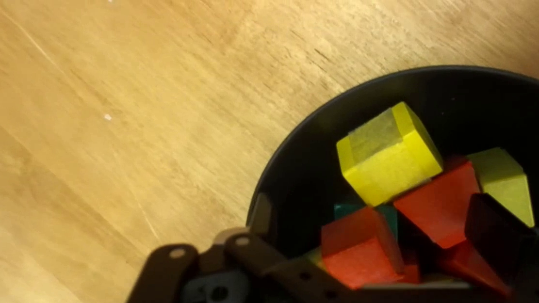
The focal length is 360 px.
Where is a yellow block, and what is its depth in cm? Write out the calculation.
Pixel: (390, 158)
Opposite edges: (365, 122), (408, 190)
Size in the image = sqrt((408 - 365)^2 + (190 - 122)^2) = 80 px
Real size: about 3.8 cm
Distance from the camera = focal length * real size / size in the image = 360 * 3.8 / 80 = 17.1 cm
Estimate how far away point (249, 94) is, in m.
0.221
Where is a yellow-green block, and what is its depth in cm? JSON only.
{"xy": [509, 192], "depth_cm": 16.2}
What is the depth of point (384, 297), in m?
0.090
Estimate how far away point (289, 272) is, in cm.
9.1
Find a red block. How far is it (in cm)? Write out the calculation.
Pixel: (438, 203)
Opposite edges: (418, 228), (479, 186)
Size in the image = sqrt((479 - 418)^2 + (228 - 186)^2) = 74 px
Real size: about 3.3 cm
Distance from the camera = focal length * real size / size in the image = 360 * 3.3 / 74 = 16.1 cm
